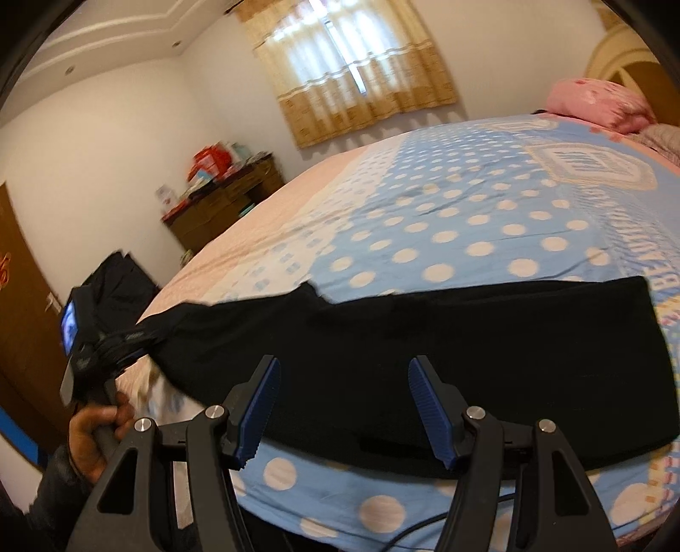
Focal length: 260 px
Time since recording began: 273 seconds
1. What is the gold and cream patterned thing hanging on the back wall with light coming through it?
It is a curtain covering a window.
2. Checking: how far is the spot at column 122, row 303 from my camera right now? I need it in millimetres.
1346 mm
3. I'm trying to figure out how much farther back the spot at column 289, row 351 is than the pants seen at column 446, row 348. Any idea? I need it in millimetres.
64 mm
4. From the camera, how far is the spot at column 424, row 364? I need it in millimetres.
102 mm
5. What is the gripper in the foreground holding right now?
Nothing, its jaws are empty.
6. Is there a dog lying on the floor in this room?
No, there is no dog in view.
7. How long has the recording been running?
The recording has been running for 273 seconds.
